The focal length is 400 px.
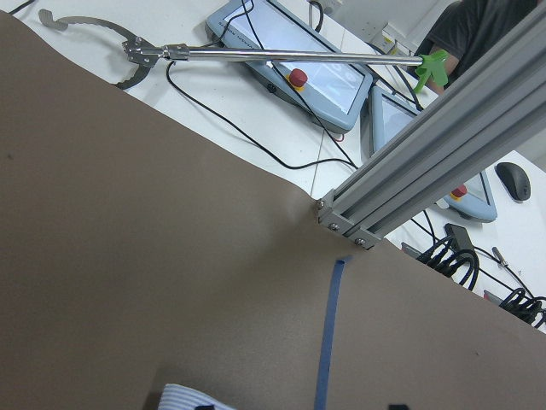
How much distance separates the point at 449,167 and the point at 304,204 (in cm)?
14.0

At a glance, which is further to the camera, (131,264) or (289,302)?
(289,302)

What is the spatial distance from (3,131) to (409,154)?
12.00 inches

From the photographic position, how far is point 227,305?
29.9cm

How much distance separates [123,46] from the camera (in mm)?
509

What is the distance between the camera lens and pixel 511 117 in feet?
0.897

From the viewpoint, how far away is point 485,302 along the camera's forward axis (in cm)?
46.9

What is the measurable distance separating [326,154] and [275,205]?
0.297m

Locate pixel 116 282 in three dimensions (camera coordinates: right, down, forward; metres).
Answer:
(-0.106, 0.051, 0.268)

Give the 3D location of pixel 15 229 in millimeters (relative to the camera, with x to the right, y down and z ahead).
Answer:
(-165, 14, 254)

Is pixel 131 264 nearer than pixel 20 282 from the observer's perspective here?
No

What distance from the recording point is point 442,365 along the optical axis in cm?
37.8

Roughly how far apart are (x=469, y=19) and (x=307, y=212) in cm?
112.4

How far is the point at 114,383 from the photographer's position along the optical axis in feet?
0.775

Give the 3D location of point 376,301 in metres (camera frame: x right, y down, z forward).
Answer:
(0.099, 0.090, 0.380)

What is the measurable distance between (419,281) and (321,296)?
139 millimetres

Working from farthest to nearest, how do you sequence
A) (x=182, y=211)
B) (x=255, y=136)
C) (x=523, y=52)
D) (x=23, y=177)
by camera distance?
(x=255, y=136)
(x=182, y=211)
(x=23, y=177)
(x=523, y=52)

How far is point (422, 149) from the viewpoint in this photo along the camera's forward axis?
1.034 ft

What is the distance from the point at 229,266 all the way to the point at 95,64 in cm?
35.3

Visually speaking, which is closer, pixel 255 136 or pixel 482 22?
pixel 255 136

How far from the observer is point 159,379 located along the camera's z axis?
0.250 meters

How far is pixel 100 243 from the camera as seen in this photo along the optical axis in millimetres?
277

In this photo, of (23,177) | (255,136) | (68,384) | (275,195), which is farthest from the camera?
(255,136)
